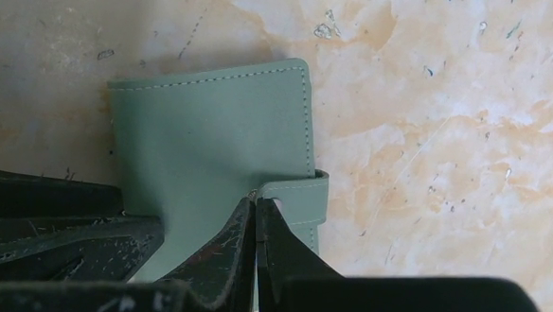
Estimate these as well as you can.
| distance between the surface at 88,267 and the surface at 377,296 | 4 inches |
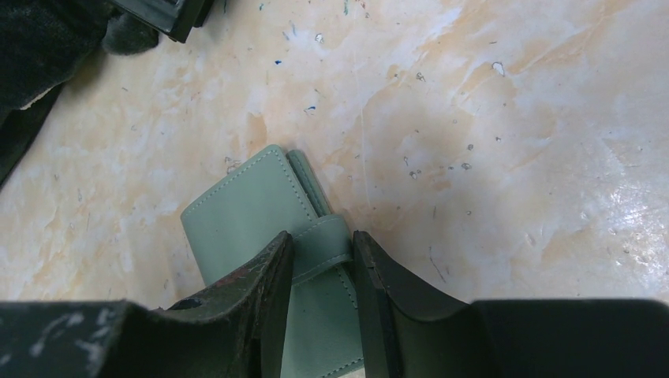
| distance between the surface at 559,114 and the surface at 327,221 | 4 inches |
